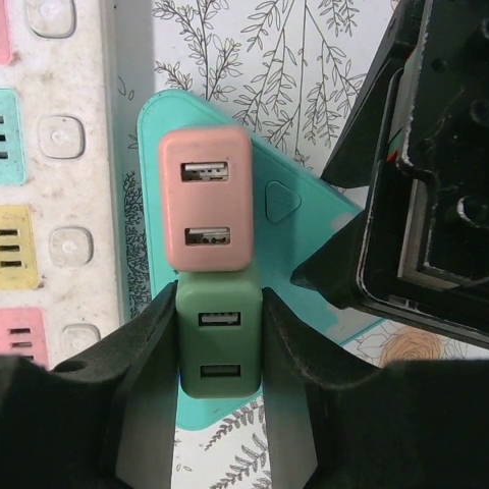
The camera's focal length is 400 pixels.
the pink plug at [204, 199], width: 2.5 cm
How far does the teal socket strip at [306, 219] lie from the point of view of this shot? 15.8 cm
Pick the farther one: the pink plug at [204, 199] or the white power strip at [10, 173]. the white power strip
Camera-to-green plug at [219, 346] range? 11.8 cm
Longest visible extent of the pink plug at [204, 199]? 3.9 cm
